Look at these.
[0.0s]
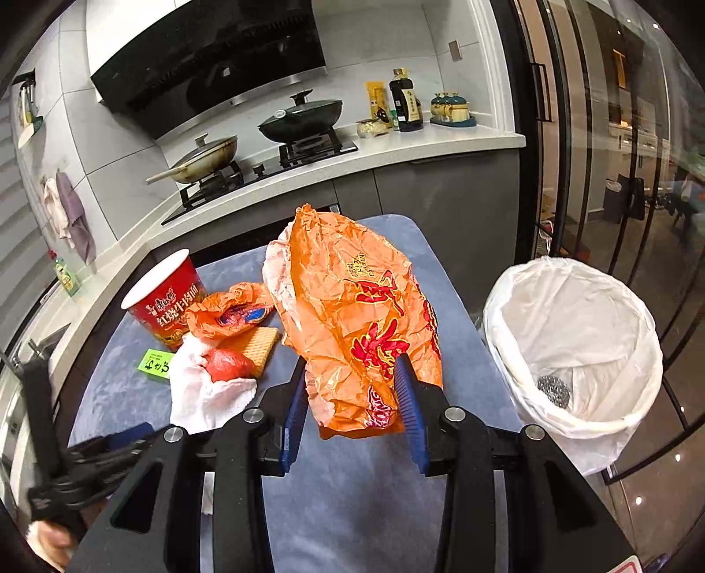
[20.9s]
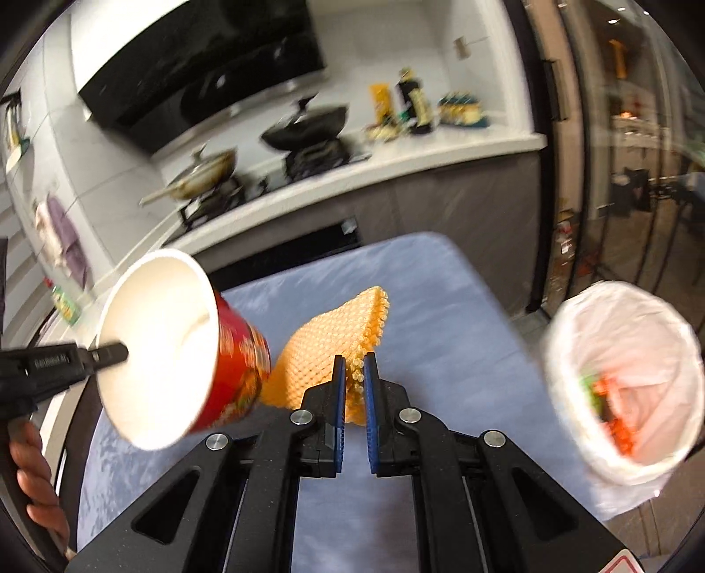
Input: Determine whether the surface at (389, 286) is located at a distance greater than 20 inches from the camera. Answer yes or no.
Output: No.
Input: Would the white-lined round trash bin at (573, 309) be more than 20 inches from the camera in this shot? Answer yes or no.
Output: No.
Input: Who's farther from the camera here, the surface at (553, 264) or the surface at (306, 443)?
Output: The surface at (553, 264).
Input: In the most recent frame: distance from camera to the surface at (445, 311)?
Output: 11.9 inches.
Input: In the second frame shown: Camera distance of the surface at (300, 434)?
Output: 2.7 inches.
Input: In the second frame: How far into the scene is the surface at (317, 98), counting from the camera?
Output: 37.0 inches.
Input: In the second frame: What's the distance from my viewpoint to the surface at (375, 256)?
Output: 17.1 inches.
